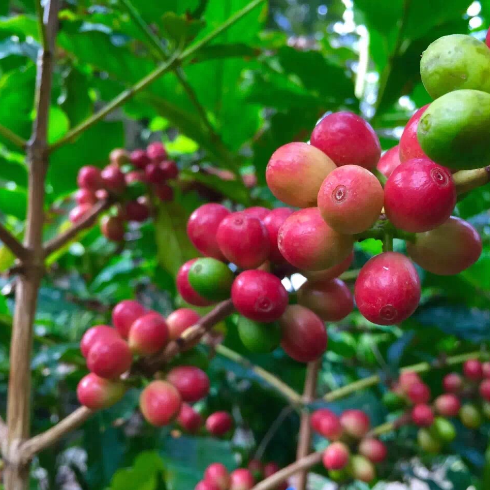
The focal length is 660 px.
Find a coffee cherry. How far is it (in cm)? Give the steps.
Location: (419, 195)
Opposite edges: (397, 228), (440, 166)
Apparent span = sqrt((440 - 397)^2 + (228 - 166)^2) = 75 px
Real span ≈ 1.6 cm
Distance from the camera = focal length * real span / apparent span = 660 * 1.6 / 75 = 14.1 cm
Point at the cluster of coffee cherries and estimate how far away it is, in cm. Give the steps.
Location: (126, 187)
Opposite edges: (70, 220), (169, 159)
Apparent span = sqrt((169 - 70)^2 + (220 - 159)^2) = 116 px
Real span ≈ 5.7 cm
Distance from the camera = focal length * real span / apparent span = 660 * 5.7 / 116 = 32.4 cm
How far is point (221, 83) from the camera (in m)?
0.32
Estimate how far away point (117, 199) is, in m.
0.32
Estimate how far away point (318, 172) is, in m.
0.15
